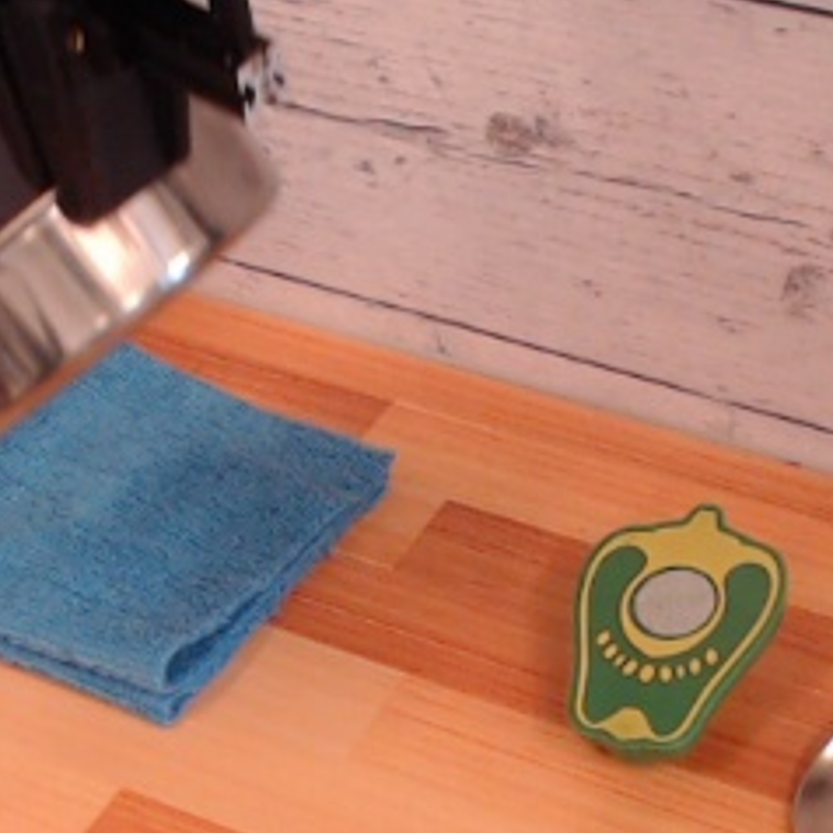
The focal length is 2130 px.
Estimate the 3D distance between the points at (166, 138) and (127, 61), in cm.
3.2
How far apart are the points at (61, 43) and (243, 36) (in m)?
0.03
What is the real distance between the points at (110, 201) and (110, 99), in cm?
2.4
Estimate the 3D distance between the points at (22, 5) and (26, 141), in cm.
3.7
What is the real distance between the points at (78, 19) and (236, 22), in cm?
3.0
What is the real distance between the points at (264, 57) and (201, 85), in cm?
1.2
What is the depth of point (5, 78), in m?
0.38
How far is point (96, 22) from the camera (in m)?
0.35
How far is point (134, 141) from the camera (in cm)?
38.5
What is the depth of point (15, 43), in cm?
37.5
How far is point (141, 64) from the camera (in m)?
0.36
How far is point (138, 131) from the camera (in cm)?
38.4
